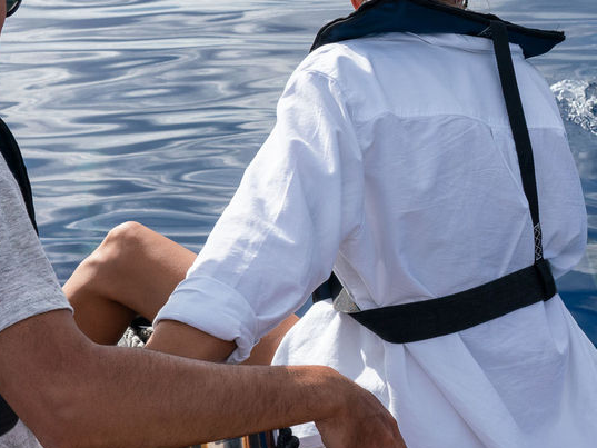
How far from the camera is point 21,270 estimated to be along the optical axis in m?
1.95

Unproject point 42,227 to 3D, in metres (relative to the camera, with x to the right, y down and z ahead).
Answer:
(-1.60, 0.02, 7.59)

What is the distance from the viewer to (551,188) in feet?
8.90

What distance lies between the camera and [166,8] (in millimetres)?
13375

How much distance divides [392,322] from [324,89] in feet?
1.74

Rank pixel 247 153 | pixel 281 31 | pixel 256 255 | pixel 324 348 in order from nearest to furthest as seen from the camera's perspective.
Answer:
pixel 256 255 → pixel 324 348 → pixel 247 153 → pixel 281 31

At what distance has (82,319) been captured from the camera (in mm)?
3405

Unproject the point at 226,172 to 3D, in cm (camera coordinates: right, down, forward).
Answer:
(-50, -36, 837)

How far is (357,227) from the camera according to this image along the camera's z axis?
2554 mm

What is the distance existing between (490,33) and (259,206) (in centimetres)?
68

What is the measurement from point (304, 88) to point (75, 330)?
32.2 inches

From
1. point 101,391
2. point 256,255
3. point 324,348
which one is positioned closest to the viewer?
point 101,391

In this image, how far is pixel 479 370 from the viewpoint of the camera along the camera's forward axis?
258 centimetres

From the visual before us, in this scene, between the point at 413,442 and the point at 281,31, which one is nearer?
the point at 413,442

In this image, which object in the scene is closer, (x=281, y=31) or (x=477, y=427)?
(x=477, y=427)

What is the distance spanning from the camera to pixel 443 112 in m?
2.56

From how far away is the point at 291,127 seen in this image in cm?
250

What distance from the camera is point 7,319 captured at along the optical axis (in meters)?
1.92

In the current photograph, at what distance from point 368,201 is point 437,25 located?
423mm

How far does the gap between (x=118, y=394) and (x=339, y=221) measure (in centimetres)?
66

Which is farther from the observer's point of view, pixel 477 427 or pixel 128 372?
pixel 477 427

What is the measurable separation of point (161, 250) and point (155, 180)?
5117 millimetres

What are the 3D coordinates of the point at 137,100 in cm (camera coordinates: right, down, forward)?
(-135, -104, 1020)
